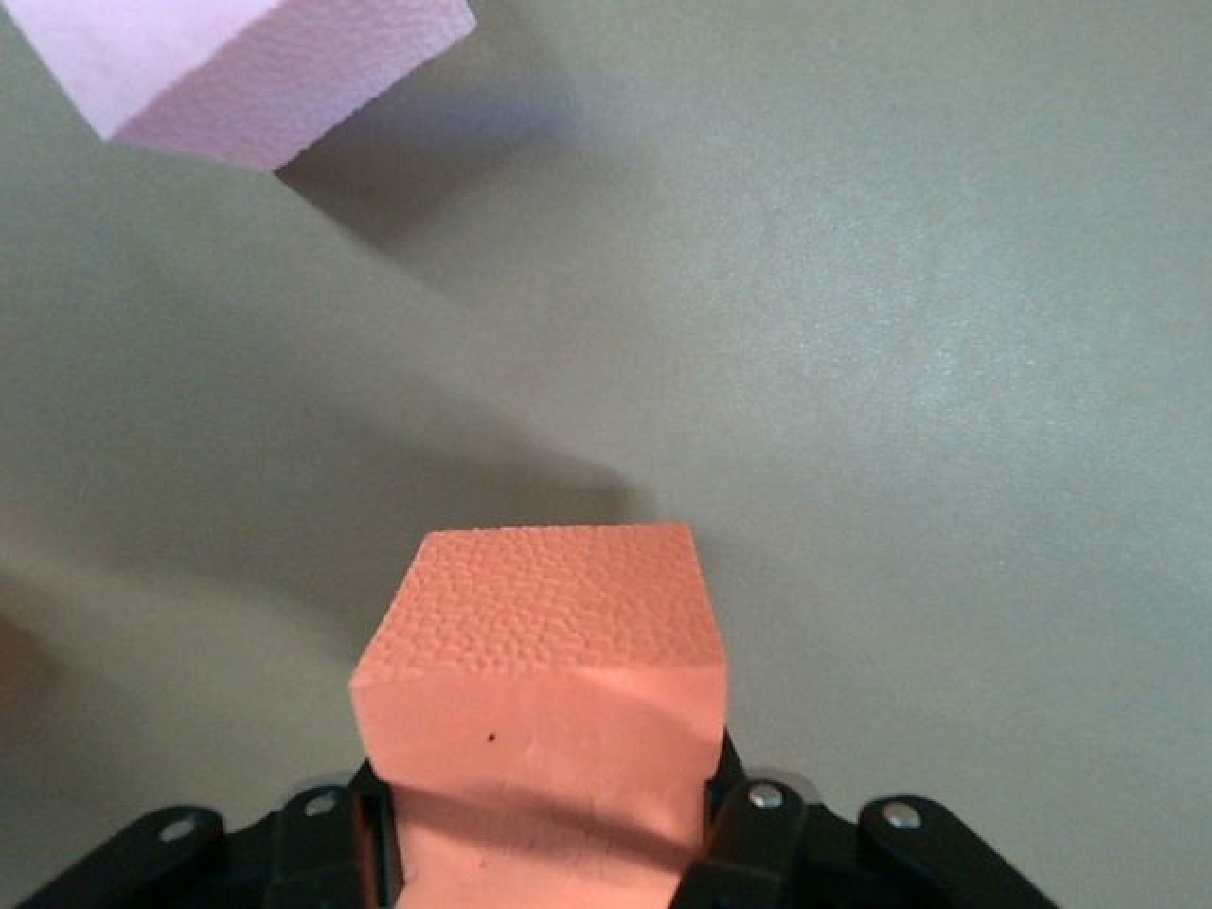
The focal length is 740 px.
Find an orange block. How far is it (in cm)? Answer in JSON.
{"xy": [540, 686], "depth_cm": 11.2}
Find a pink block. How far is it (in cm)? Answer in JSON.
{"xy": [237, 84], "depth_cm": 12.3}
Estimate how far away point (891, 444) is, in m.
0.188
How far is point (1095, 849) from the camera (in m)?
0.227
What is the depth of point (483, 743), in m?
0.115
